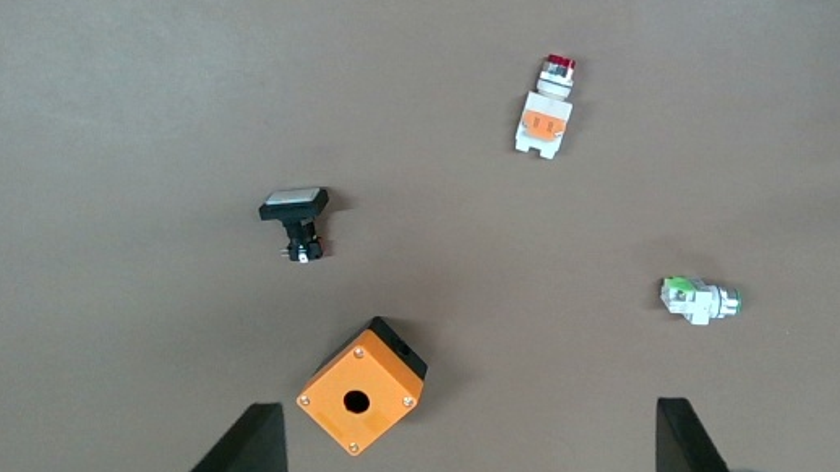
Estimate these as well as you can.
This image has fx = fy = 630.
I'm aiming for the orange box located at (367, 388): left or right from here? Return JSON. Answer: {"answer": "left"}
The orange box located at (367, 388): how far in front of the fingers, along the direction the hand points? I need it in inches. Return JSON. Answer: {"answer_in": 13.3}
